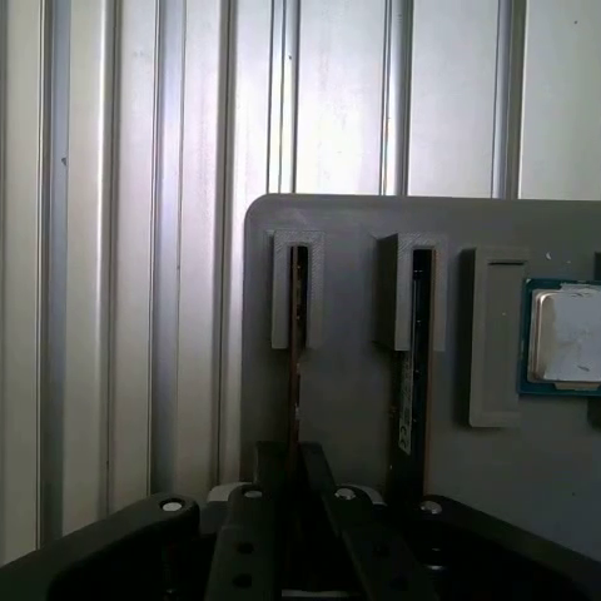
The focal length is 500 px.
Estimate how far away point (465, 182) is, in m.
0.17
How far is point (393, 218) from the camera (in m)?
0.16
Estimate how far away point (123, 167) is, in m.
0.17
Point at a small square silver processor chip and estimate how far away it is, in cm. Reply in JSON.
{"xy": [581, 322], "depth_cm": 15.4}
